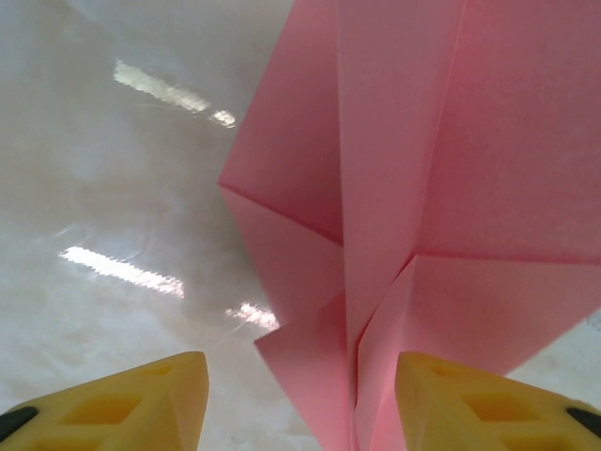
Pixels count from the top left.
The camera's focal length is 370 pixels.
Operator: what is distance of the plane near (423,188) to the camera
In centimeters, please. Number only.
Robot: 10.5
Operator: how about the spot at pixel (42,337), is it farther than 30 cm from the camera
Yes or no?
Robot: no
Operator: Seen from the camera, which is farther off, the spot at pixel (83,34) or the spot at pixel (135,349)?
Robot: spot at pixel (135,349)
Operator: Camera-to-spot at pixel (226,87) range in centimeters? Number only.
Robot: 10.1
Operator: Say the depth of the spot at pixel (15,394). In centimeters, please. Number only.
Robot: 12.4
Operator: depth from camera for the spot at pixel (107,88)
In centimeters, please. Number only.
Robot: 9.9
Operator: How far does the camera sit from the spot at pixel (107,332) in centimeters? Number only.
Robot: 11.9
